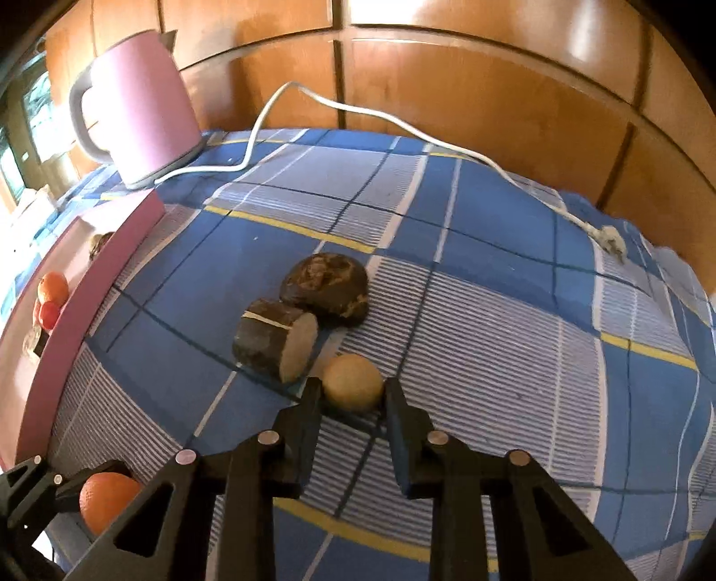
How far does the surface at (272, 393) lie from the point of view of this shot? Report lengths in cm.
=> 12.7
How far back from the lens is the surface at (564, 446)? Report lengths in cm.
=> 10.2
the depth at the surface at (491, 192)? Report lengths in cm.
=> 20.5
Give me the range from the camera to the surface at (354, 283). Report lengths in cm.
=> 14.2
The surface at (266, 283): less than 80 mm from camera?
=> No
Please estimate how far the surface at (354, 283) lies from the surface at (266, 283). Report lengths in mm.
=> 61
